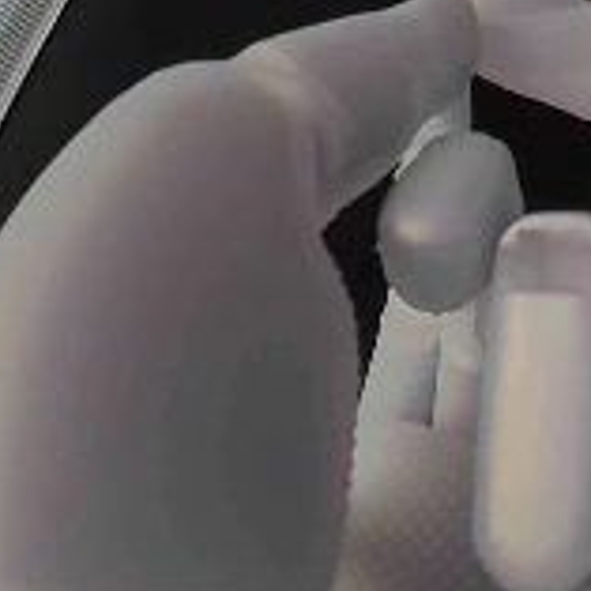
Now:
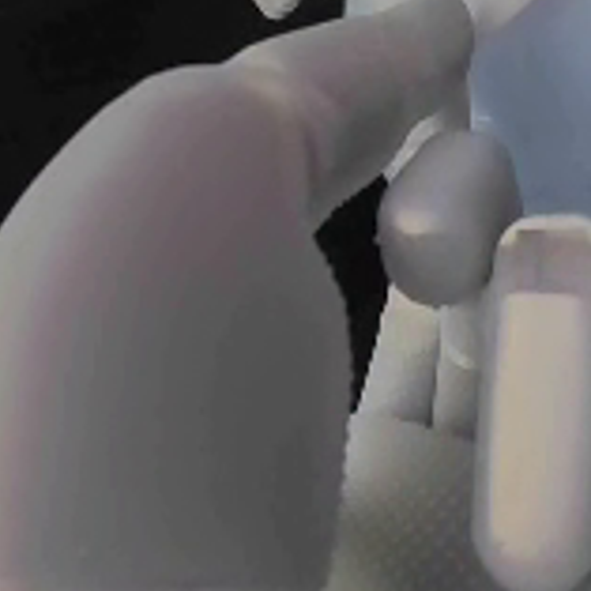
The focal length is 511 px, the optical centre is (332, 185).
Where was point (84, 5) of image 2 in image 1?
out of view
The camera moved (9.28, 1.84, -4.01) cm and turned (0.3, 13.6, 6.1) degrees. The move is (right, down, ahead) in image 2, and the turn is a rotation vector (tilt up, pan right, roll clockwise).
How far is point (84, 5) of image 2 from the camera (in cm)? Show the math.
Same point in image 1: out of view, so can't triangulate
Estimated depth: about 99.5 cm
